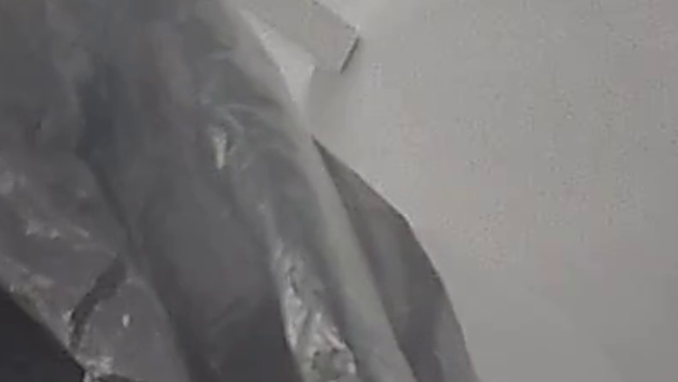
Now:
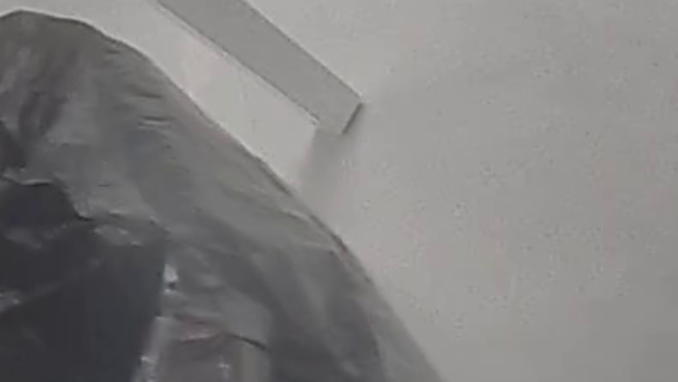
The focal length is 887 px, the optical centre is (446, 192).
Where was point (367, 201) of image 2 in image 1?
[372, 138]
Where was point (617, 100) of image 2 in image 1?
[634, 16]
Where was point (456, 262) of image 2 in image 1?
[472, 198]
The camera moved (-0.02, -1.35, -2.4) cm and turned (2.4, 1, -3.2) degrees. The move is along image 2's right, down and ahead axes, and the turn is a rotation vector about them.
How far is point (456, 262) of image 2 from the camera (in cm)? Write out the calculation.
Same point in image 1: (472, 198)
Lens distortion: small
Without the rotation = (472, 198) rotated by (-2.4, -1, 3.2) degrees = (455, 236)
Disparity in y = 236 − 262 = -26 px
Pixels from centre = 236 − 192 = 44 px
Depth = (focal length × move down − pixels from centre × move ahead) / disparity = (887 × (-1.35) − 44 × (-2.4)) / (-26) = (-1197.45 − (-105.6)) / (-26) = -1091.85 / (-26) = 42.0 cm
